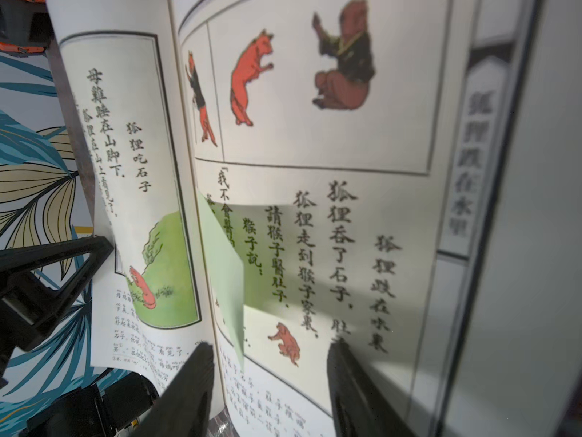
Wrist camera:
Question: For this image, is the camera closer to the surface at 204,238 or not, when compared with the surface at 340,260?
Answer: Nope

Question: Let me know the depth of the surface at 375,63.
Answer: About 64 mm

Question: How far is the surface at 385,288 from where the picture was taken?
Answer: About 79 mm

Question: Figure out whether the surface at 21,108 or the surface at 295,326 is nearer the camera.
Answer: The surface at 295,326

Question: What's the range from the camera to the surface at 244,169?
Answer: About 99 mm

